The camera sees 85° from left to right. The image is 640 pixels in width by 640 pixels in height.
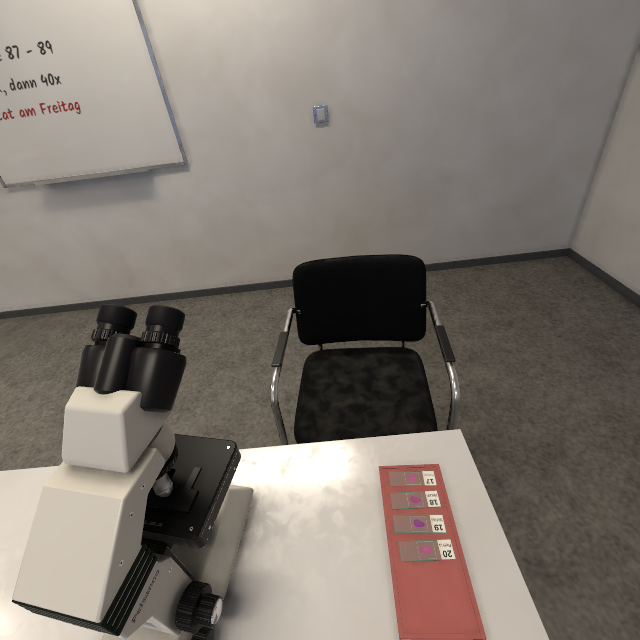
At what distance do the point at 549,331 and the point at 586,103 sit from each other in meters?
1.36

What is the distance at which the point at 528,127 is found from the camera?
209.2 centimetres

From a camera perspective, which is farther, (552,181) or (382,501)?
(552,181)

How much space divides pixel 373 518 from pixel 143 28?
2.39 meters

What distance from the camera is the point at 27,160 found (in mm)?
2112

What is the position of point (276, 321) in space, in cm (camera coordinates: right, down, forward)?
(-29.4, 1.0, 233.1)

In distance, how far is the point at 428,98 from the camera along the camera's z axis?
1990 mm

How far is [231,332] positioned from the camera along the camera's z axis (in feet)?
7.50

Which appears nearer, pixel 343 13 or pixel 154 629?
pixel 154 629

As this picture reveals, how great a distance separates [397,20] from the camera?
1785 mm

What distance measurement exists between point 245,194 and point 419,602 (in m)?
2.27

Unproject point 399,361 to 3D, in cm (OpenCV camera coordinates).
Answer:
(28.5, 14.9, 123.6)

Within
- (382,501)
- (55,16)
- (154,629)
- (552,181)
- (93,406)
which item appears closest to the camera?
(93,406)

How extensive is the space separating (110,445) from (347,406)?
0.83 m

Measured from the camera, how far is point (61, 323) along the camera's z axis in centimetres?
262.5

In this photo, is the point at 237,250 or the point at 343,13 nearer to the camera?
the point at 343,13

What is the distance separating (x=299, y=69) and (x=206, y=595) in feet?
7.41

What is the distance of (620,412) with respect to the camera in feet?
4.91

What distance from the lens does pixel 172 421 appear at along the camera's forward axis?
5.684 feet

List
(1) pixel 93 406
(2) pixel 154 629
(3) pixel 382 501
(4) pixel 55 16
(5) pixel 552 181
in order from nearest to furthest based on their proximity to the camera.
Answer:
(1) pixel 93 406 < (2) pixel 154 629 < (3) pixel 382 501 < (4) pixel 55 16 < (5) pixel 552 181

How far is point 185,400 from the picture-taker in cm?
183.8

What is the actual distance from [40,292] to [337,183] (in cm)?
240.9

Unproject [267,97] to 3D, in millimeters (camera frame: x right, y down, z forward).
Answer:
(-299, -1267, 1966)
